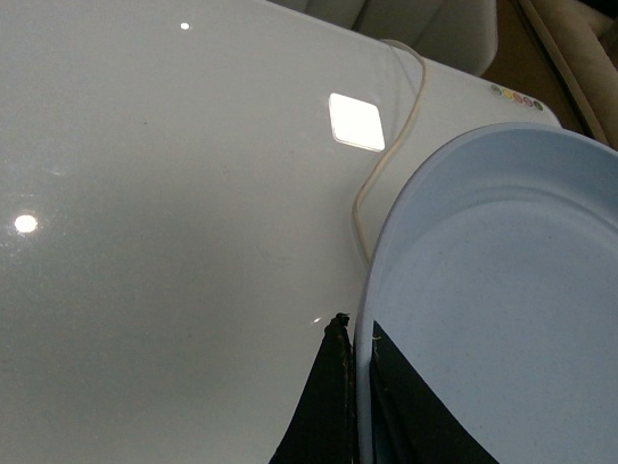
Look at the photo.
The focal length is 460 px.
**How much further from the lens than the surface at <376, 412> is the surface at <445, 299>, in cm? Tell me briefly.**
5.1 centimeters.

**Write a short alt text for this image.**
Black gripper at the rim of a pale round dish above a shiny white table.

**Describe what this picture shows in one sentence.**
A dark gripper is at the edge of a pale-blue round plate over a glossy white tabletop, with a light-coloured cord running across the surface behind it.

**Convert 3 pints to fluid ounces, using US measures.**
48 US fluid ounces

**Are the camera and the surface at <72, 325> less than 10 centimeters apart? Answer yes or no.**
no

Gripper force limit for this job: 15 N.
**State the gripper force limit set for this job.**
The gripper force limit is 15 N.

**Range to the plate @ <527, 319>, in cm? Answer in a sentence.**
That's 14.2 centimeters.

